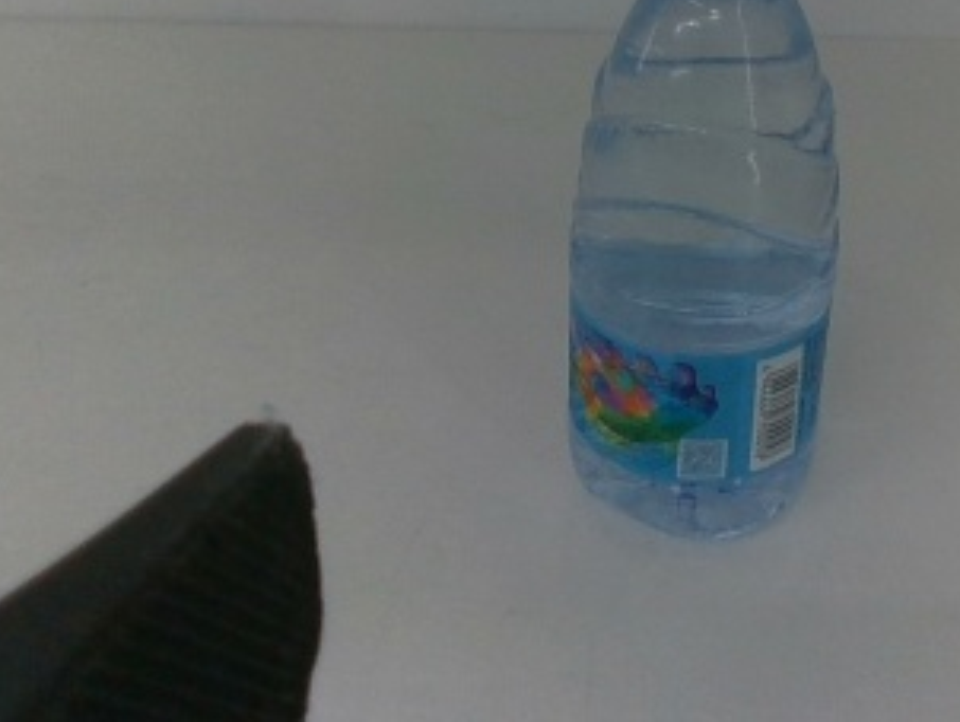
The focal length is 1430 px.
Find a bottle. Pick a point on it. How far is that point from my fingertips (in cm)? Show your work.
Where the fingertips would meet: at (748, 545), depth ≈ 11.9 cm
Bottle: at (704, 198), depth ≈ 32.4 cm
Ahead = object depth - fingertip depth = 32.4 - 11.9 = 20.5 cm
Right of the fingertips ≈ 0.3 cm
Down from the fingertips ≈ -2.3 cm
Total distance = √(ahead² + right² + down²) = √(20.5² + 0.3² + (-2.3)²) = 20.6 cm
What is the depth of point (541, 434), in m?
0.401
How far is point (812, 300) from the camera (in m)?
0.343
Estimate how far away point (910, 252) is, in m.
0.499
